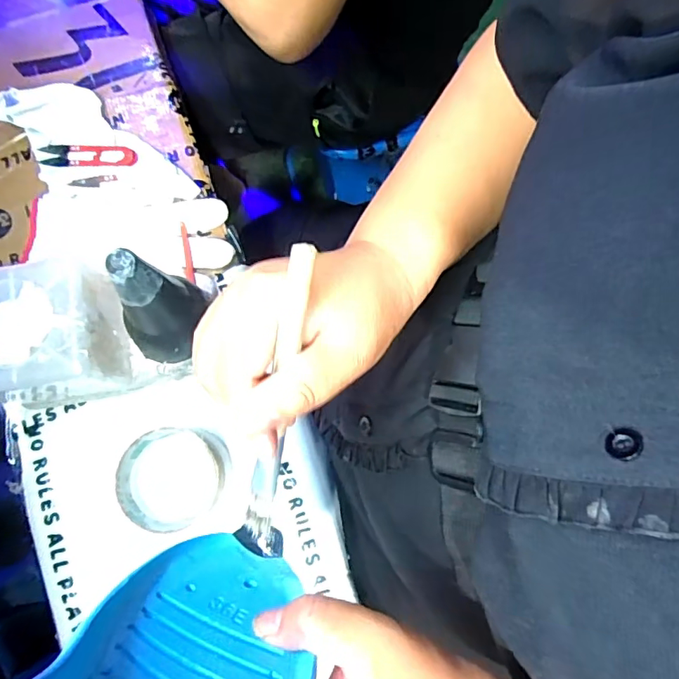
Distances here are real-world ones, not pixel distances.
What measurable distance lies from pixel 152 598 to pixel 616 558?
0.188m

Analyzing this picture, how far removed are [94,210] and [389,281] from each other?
1.225 feet

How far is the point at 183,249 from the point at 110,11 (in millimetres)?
299

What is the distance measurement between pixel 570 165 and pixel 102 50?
54.6 centimetres

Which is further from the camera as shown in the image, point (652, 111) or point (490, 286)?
point (490, 286)

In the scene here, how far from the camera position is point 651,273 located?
176 millimetres

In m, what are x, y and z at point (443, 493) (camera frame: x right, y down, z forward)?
(0.060, 0.088, 0.285)

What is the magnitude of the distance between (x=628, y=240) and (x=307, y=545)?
1.176 ft

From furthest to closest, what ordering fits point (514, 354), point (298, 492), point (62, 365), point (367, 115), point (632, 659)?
point (367, 115) > point (298, 492) > point (62, 365) > point (514, 354) > point (632, 659)

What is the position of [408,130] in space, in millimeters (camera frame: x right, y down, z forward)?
(108, -325, 775)

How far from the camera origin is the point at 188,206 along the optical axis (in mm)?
490

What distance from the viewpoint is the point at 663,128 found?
0.546 feet

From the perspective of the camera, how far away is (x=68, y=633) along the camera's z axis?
417mm

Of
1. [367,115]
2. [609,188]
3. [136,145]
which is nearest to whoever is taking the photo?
[609,188]

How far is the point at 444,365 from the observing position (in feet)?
0.933

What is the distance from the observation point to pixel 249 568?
261mm

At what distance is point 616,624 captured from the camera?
0.545 feet

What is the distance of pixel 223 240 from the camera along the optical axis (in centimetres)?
48.3

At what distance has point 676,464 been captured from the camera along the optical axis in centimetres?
16.3

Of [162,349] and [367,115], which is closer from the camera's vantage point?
[162,349]

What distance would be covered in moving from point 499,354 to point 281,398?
3.76 inches

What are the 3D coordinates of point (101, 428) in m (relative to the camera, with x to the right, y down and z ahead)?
(-0.219, 0.082, 0.459)

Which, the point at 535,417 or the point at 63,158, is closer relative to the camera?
the point at 535,417
